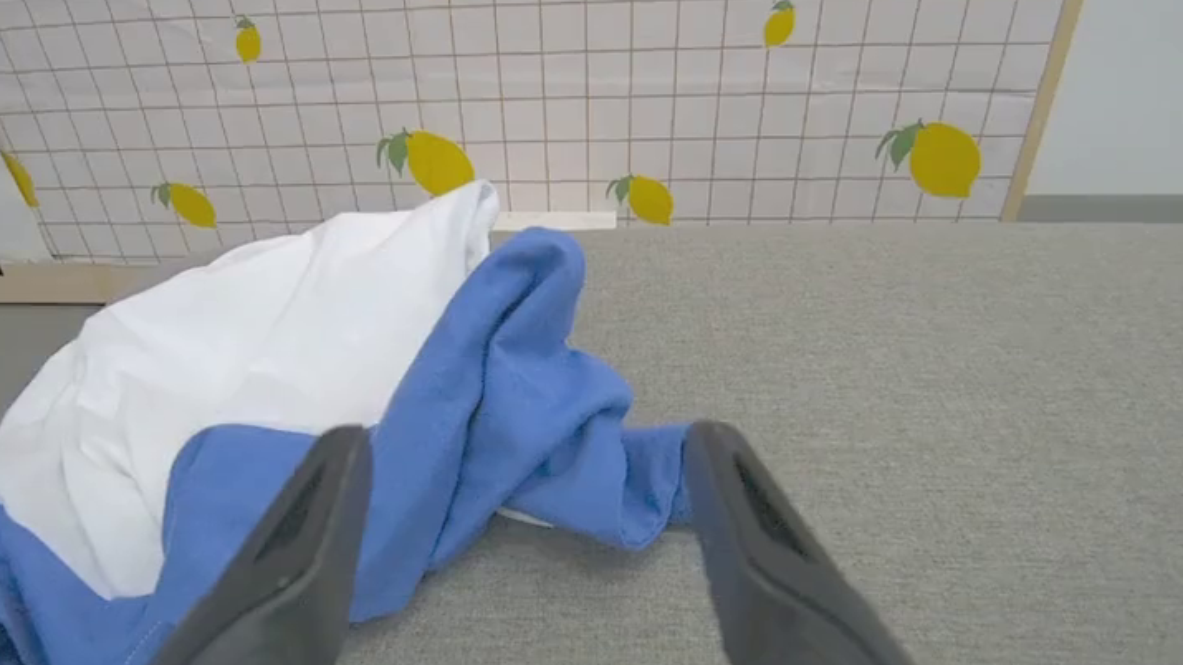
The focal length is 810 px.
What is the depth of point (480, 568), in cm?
27.2
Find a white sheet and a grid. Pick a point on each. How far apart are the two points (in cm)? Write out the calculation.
White sheet: at (277, 336), depth ≈ 35.2 cm
Grid: at (593, 71), depth ≈ 90.2 cm
Difference across the image ≈ 38.9 cm
Depth difference = 90.2 - 35.2 = 55.0 cm
Total distance = √(difference across the image² + depth difference²) = √(38.9² + 55.0²) = 67.4 cm
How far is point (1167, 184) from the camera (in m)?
1.08
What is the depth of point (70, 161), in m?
1.04
